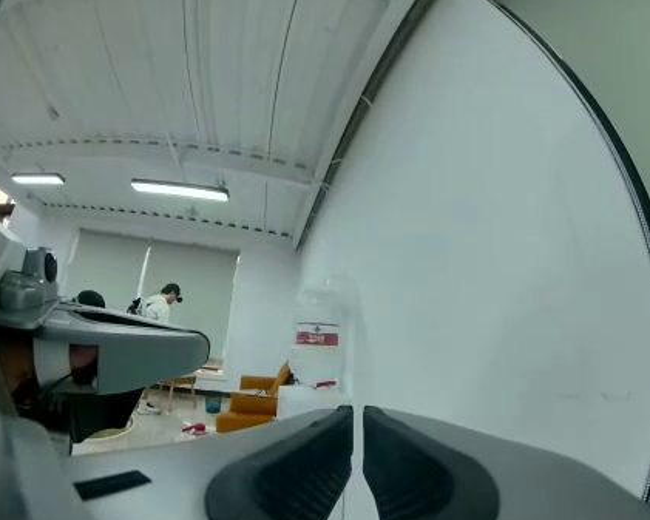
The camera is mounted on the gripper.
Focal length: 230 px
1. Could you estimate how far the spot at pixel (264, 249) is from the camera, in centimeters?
427.1 centimeters.
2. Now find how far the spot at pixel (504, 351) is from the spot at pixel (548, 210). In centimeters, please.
25.6 centimeters.
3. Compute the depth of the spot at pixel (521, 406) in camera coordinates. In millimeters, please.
244 millimeters.
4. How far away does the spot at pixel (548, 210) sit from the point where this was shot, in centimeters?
28.5 centimeters.
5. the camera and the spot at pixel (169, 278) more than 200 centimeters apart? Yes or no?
Yes.
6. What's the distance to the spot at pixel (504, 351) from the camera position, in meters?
0.312 meters.
